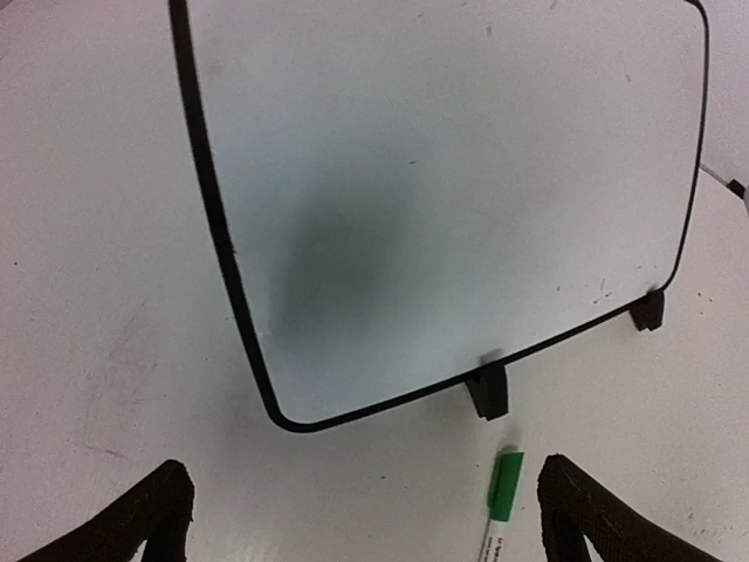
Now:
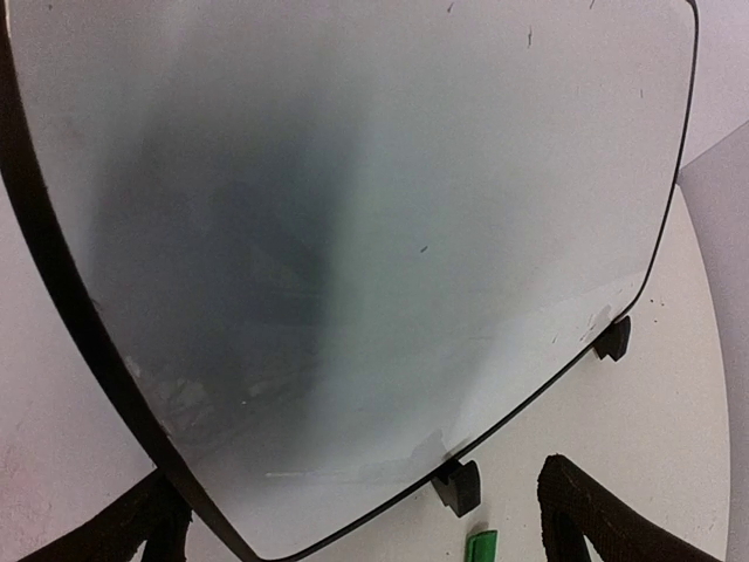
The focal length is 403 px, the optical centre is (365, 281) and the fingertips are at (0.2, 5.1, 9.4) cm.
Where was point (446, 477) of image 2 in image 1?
[479, 376]
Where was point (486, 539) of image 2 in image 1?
[512, 457]
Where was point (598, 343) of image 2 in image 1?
[634, 309]
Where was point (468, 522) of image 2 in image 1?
[501, 440]
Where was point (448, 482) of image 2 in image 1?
[480, 381]
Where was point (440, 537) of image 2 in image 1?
[472, 444]
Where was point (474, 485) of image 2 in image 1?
[503, 392]
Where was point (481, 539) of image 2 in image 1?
[508, 457]
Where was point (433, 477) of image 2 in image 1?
[468, 379]
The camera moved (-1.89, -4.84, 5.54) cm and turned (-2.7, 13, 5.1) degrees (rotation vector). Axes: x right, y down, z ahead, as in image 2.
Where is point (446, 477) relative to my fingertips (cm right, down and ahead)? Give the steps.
In image 1: (479, 376)
Lens distortion: too large to triangulate
Estimated depth ≈ 15.6 cm
Right of the camera ≈ 3.5 cm
Down from the camera ≈ 8.4 cm
Offset = (right, down, depth) - fingertips = (3.5, 8.4, 15.6) - (0.2, 5.1, 9.4) = (3.3, 3.3, 6.2) cm
Would the fingertips close on that exact spot? no
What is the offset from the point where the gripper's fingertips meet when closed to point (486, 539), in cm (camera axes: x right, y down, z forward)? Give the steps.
In image 1: (512, 457)
Lens distortion: too large to triangulate
Estimated depth ≈ 17.1 cm
Right of the camera ≈ 6.2 cm
Down from the camera ≈ 13.2 cm
Offset = (right, down, depth) - fingertips = (6.2, 13.2, 17.1) - (0.2, 5.1, 9.4) = (6.0, 8.1, 7.7) cm
Would the fingertips close on that exact spot? no
